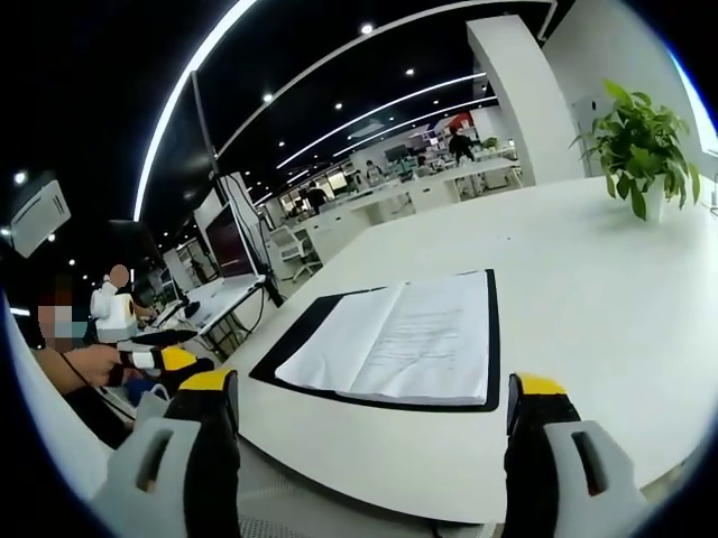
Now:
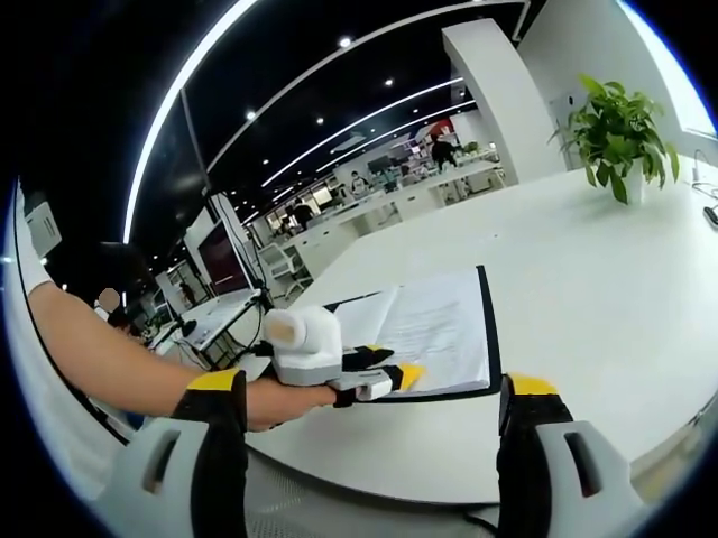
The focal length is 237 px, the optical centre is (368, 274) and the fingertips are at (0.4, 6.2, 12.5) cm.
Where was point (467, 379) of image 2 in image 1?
[463, 393]
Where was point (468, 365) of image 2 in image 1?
[466, 378]
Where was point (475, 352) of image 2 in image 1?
[474, 364]
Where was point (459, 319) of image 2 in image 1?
[462, 327]
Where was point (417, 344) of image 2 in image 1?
[417, 347]
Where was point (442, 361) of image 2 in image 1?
[440, 369]
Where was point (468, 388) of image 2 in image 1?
[464, 402]
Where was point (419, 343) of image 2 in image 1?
[418, 346]
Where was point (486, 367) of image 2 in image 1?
[484, 381]
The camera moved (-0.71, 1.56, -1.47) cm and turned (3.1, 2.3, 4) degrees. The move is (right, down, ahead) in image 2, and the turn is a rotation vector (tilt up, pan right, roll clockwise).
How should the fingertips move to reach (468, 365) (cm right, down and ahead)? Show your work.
Same point in image 1: (466, 378)
Lens distortion: noticeable, but triangulation still works here
With the camera's turn undone = (466, 378) rotated by (-3.1, -2.3, -4) degrees = (465, 385)
Disparity in y = 385 - 365 = 20 px
Pixels from centre = 385 - 274 = 111 px
Depth = (focal length · move down - pixels from centre · move ahead) / disparity = (237 · 1.56 - 111 · (-1.47)) / 20 = (369.72 - (-163.17)) / 20 = 532.89 / 20 = 26.6 cm
Right of the camera ≈ 12.6 cm
Down from the camera ≈ 11.6 cm
Offset = (right, down, depth) - fingertips = (12.6, 11.6, 26.6) - (0.4, 6.2, 12.5) = (12.2, 5.4, 14.1) cm
Is that point where the fingertips would close? no
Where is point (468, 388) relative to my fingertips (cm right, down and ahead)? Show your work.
Same point in image 1: (464, 402)
Lens distortion: too large to triangulate
Depth by eye ≈ 23.7 cm
Right of the camera ≈ 11.6 cm
Down from the camera ≈ 13.4 cm
Offset = (right, down, depth) - fingertips = (11.6, 13.4, 23.7) - (0.4, 6.2, 12.5) = (11.2, 7.2, 11.2) cm
Is that point where the fingertips would close? no
